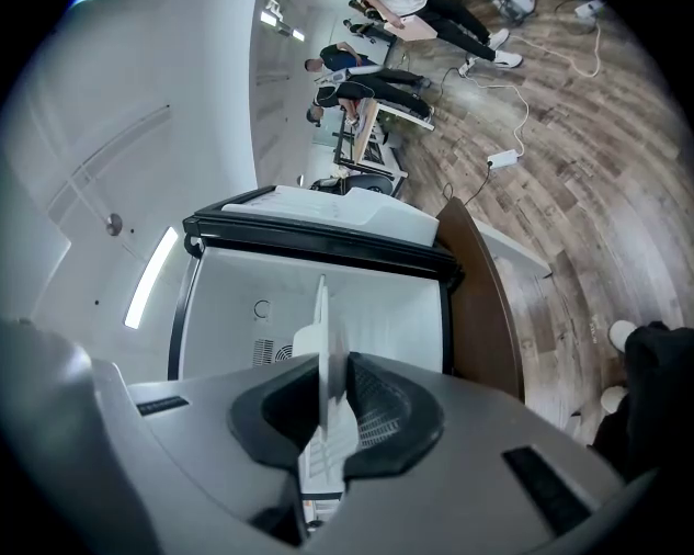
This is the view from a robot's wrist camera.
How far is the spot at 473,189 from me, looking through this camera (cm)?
The spot at 473,189 sits about 98.5 cm away.
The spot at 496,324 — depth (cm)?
20.9 cm.
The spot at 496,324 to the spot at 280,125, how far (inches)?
roughly 157.3 in
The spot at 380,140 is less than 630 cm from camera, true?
Yes.
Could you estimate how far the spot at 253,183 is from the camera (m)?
2.248 m from the camera.
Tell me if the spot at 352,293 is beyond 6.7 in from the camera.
Yes.
